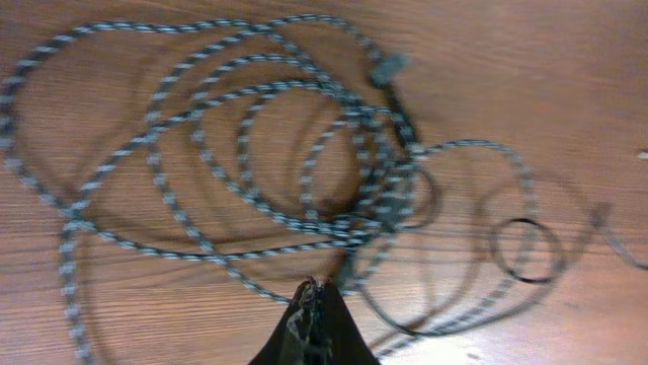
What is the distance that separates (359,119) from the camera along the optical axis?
0.242 meters

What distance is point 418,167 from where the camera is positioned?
25.8 centimetres

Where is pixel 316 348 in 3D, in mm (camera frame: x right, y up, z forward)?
(-2, -31, 62)

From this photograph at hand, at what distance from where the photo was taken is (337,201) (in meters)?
0.234

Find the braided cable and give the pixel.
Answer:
(203, 132)

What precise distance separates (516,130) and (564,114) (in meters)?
0.067

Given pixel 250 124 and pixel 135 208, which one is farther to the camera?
pixel 250 124

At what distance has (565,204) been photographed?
312 millimetres

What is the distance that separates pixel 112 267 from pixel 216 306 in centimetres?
6.3

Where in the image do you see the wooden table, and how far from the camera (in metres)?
(567, 61), 0.323 metres

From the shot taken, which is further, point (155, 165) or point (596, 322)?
point (596, 322)

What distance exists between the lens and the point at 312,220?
22.7 centimetres

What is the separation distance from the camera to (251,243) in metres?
0.212

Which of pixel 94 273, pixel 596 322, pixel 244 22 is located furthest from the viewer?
pixel 596 322

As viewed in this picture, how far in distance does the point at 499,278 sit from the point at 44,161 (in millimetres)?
333

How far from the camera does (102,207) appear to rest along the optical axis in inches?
7.30

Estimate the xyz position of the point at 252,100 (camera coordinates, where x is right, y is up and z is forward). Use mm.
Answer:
(-47, 54, 216)

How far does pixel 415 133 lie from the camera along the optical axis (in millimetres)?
258

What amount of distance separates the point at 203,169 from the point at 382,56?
0.156 meters
